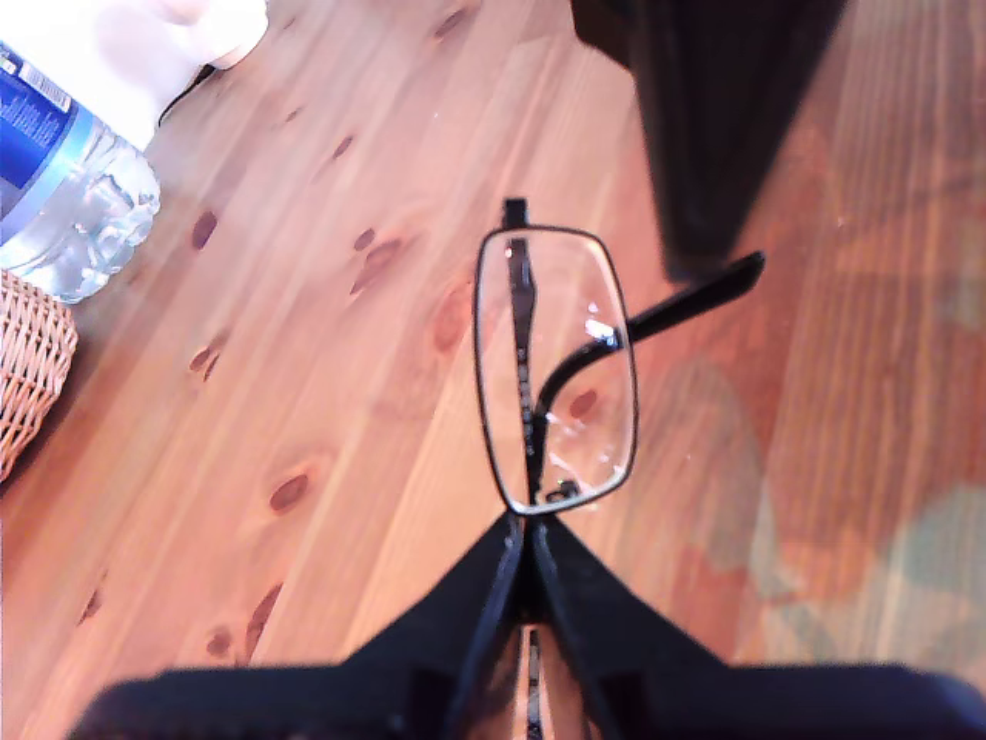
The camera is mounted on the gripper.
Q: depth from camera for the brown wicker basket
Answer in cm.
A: 48.4
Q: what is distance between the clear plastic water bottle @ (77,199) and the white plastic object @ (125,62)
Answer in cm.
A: 23.6
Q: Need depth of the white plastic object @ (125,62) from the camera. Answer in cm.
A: 68.3
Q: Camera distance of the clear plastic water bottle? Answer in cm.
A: 53.0
